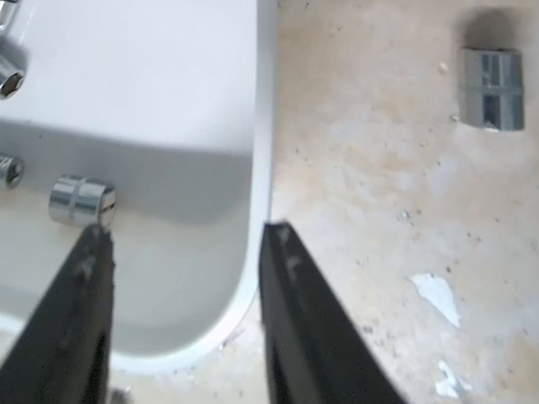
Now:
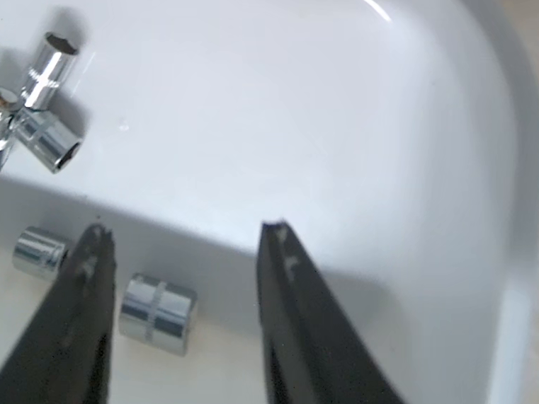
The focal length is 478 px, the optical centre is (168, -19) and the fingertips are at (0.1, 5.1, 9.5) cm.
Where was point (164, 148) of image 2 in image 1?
[86, 71]
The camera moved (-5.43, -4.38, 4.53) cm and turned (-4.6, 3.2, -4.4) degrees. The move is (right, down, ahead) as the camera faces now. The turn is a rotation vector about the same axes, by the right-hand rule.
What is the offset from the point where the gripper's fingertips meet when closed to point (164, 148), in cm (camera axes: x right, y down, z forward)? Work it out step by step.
Match in image 1: (86, 71)
Lens distortion: small
Without the rotation = (86, 71) rotated by (4.6, -3.2, 4.4) degrees = (54, 25)
Parallax in y = 25 - 148 = -123 px
Pixels from centre = 25 - (-19) = 44 px
Depth = (focal length × move down - pixels from centre × move ahead) / parallax = (478 × (-4.38) - 44 × 4.53) / (-123) = (-2093.64 - 199.32) / (-123) = -2292.96 / (-123) = 18.6 cm
Right of the camera ≈ -0.1 cm
Down from the camera ≈ 6.1 cm
From the fingertips = (right, down, depth) - fingertips = (-0.1, 6.1, 18.6) - (0.1, 5.1, 9.5) = (-0.2, 1.0, 9.1) cm
Is that point where the fingertips would close? no
